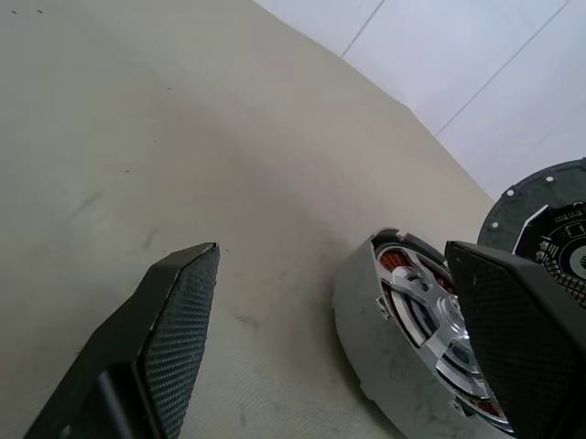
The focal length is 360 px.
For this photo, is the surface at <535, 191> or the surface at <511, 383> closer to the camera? the surface at <511, 383>
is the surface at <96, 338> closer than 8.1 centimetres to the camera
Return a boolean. true
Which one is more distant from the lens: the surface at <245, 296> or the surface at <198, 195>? the surface at <198, 195>
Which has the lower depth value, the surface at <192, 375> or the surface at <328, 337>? the surface at <192, 375>
